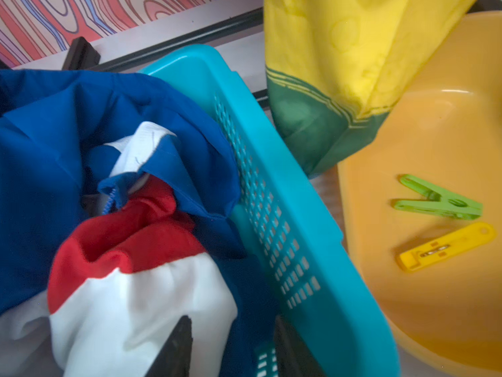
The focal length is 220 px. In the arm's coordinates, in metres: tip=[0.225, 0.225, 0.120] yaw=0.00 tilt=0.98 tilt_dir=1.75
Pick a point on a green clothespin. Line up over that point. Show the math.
Green clothespin: at (438, 202)
Where the gripper would land: (266, 328)
Gap right in the image ~ 0.150 m
Gap up in the image ~ 0.087 m
Image right, in the arm's axes = (cos(yaw), sin(yaw)) = (cos(0.00), sin(0.00)) = (1.000, 0.000)
Image up, in the arm's axes = (-sin(yaw), cos(yaw)) = (0.000, 1.000)
Move = gap right * image right + gap up * image up = 0.150 * (1.000, 0.000) + 0.087 * (0.000, 1.000) = (0.150, 0.087) m
Goal = tip + move = (0.225, 0.225) + (0.150, 0.087) = (0.375, 0.312) m
Length of the move = sqrt(0.150**2 + 0.087**2) = 0.173 m
Already lined up (within 0.02 m)? 0.173 >= 0.02, so no
